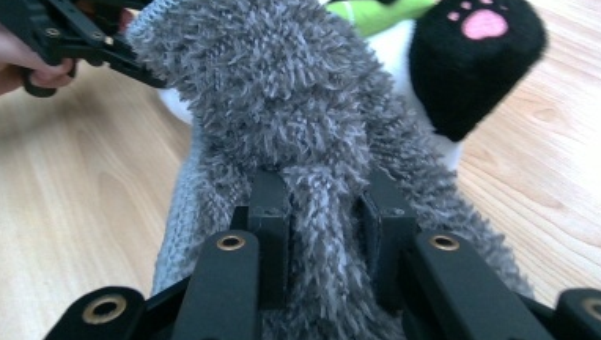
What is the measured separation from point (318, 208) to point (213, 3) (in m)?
0.062

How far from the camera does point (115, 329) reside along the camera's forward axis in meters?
0.051

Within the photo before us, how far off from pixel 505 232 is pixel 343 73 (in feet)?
0.565

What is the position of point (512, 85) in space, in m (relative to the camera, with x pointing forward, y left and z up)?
(0.134, -0.082, 0.033)

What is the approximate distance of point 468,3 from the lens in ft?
0.429

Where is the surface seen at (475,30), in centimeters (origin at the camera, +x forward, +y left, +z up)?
(12.7, -6.4, 5.1)

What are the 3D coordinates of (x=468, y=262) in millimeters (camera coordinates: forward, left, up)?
(66, -32, -18)

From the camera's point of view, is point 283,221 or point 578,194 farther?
point 578,194

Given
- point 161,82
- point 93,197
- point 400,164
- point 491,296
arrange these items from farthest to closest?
point 93,197
point 161,82
point 400,164
point 491,296

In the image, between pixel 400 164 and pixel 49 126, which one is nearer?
pixel 400 164

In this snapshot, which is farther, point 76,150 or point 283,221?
point 76,150

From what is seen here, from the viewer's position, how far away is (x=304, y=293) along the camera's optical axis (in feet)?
0.262

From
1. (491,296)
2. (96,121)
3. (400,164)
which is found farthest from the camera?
(96,121)

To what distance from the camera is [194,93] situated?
0.309 feet

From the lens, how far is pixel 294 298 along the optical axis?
0.265ft

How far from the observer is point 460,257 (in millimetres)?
67

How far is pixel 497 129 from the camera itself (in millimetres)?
248

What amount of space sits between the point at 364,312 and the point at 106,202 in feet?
0.776

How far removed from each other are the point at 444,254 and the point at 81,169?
29.0cm

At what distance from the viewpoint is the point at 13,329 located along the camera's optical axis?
20.8 cm

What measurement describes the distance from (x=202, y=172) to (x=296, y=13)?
0.054 m

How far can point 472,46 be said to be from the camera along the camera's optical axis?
12.7 cm

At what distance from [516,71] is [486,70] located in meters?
0.010
